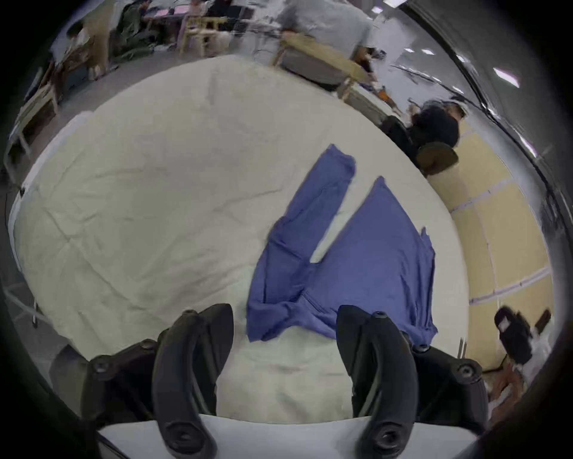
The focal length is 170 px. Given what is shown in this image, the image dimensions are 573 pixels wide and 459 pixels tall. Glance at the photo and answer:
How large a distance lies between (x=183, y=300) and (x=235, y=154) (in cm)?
23.4

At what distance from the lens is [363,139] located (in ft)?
1.768

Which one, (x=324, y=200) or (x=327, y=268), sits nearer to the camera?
(x=327, y=268)

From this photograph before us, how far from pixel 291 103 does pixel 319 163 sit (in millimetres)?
263

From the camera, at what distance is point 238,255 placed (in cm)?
20.4

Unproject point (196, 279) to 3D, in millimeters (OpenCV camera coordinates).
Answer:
(-103, 56, 172)

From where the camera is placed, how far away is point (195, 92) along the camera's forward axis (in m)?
0.282

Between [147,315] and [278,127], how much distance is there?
1.348 feet

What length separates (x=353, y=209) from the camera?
13.03 inches

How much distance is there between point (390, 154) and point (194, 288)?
2.790ft

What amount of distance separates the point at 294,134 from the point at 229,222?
267 millimetres

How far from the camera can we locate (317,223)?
27.3 cm

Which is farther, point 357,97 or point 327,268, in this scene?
point 357,97

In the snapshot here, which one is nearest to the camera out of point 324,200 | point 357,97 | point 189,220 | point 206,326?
point 206,326

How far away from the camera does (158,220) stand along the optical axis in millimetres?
173

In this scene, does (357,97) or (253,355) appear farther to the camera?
(357,97)

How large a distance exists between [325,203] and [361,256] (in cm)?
12.0

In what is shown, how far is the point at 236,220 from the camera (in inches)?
8.64

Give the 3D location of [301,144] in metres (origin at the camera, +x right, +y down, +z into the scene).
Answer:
(0.032, -0.190, 0.345)

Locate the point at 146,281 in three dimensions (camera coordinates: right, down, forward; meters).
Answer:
(-0.158, 0.058, 0.143)

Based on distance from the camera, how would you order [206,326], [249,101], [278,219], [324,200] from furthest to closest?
1. [249,101]
2. [324,200]
3. [278,219]
4. [206,326]

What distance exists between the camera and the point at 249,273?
0.660 ft

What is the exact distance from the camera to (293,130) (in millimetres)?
358
